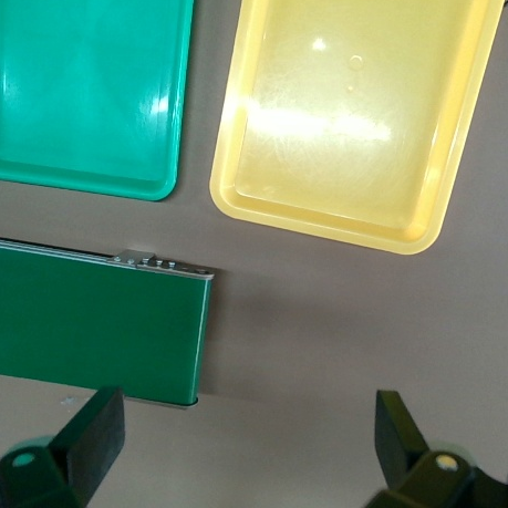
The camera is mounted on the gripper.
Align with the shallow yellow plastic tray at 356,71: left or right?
right
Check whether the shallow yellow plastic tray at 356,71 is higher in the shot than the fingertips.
yes
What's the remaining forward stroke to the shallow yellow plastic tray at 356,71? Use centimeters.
34
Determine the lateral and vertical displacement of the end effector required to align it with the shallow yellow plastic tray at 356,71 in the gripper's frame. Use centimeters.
10 right, 22 up
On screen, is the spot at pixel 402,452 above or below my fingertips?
below
